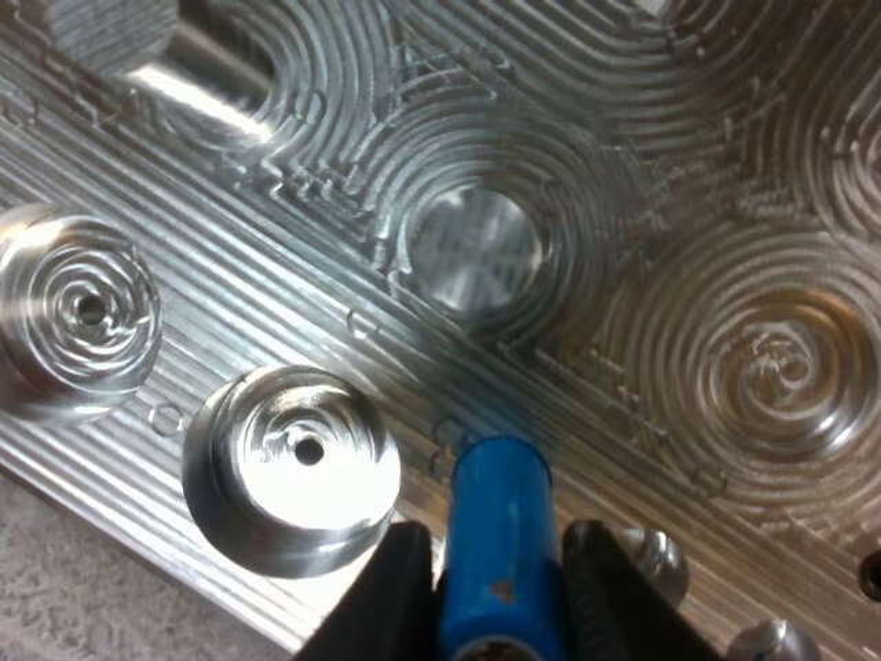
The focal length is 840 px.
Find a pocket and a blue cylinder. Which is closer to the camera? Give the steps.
Pocket: pixel (292, 468), depth ≈ 16.0 cm
Blue cylinder: pixel (499, 530), depth ≈ 11.5 cm
Comparison: 11.5 < 16.0
Closer: blue cylinder
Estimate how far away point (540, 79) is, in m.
0.146
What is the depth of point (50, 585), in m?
0.222
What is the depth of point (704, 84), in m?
0.146
